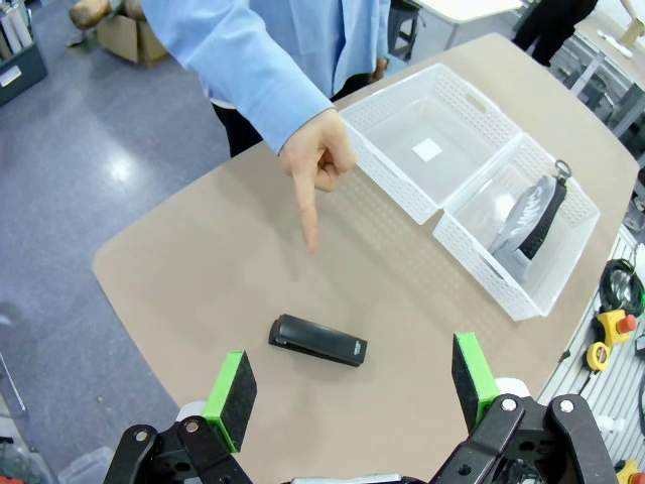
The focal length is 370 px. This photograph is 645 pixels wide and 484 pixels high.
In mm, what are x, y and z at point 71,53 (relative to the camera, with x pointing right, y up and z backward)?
(-1839, 1413, -1926)

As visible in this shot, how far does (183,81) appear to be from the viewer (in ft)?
6.07

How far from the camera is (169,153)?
1.63m

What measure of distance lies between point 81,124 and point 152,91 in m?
0.46

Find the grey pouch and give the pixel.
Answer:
(532, 217)

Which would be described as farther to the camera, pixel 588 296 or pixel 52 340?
pixel 52 340

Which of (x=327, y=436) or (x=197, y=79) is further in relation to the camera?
(x=197, y=79)

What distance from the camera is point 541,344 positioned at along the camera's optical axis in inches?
19.75

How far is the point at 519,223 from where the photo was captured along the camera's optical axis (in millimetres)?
554

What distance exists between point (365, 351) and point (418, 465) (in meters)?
0.17

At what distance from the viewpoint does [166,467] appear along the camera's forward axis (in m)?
0.09

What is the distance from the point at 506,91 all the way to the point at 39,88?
2.67 m

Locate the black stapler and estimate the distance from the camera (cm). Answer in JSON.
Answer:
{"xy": [318, 340], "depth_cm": 41.3}

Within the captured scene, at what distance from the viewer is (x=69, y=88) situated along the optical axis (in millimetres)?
1770

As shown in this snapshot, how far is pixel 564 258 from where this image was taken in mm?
534

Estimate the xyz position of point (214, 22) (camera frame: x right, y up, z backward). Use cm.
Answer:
(-13.0, 26.6, -36.1)

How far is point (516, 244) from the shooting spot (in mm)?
487

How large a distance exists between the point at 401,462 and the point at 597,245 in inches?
22.69

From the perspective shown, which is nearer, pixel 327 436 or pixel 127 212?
pixel 327 436
